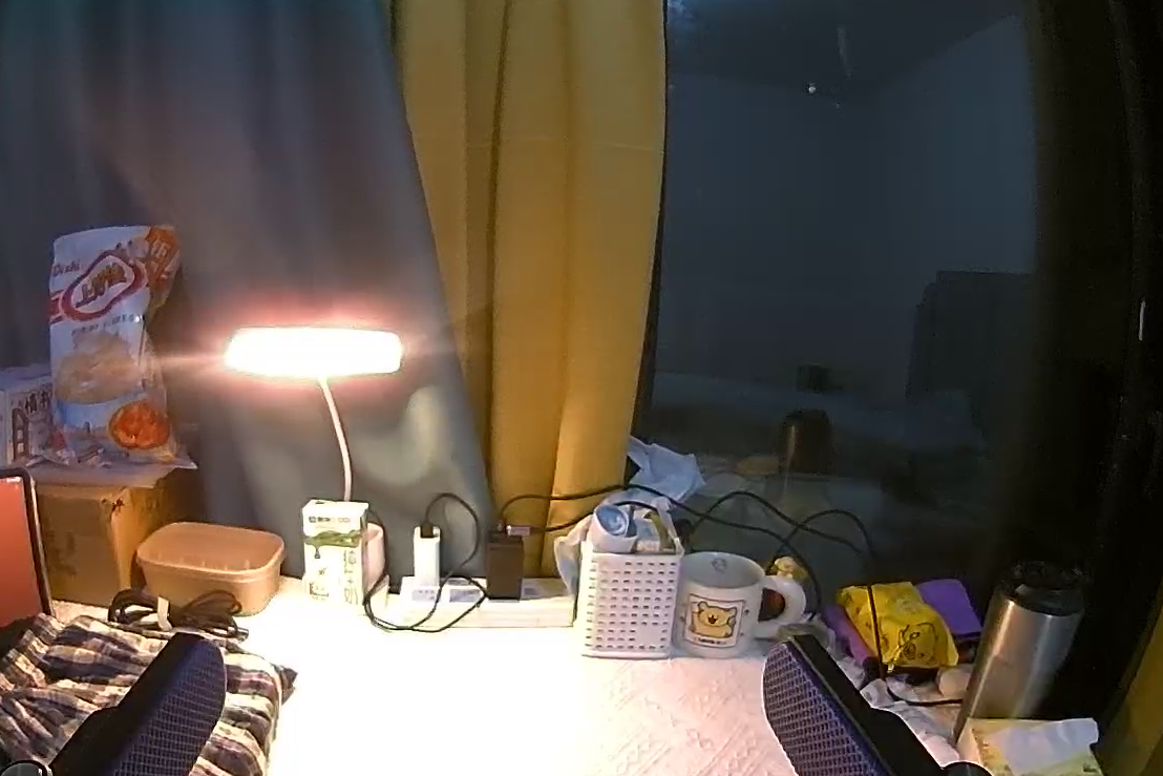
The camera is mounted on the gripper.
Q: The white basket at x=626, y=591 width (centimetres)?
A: ~9.7 centimetres
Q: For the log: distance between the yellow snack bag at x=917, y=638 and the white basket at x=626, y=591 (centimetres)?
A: ~30.5 centimetres
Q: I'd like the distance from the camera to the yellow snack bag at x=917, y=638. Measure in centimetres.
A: ~51.5 centimetres
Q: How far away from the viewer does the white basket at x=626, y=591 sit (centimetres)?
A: ~60.5 centimetres
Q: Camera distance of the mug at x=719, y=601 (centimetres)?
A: ~60.3 centimetres
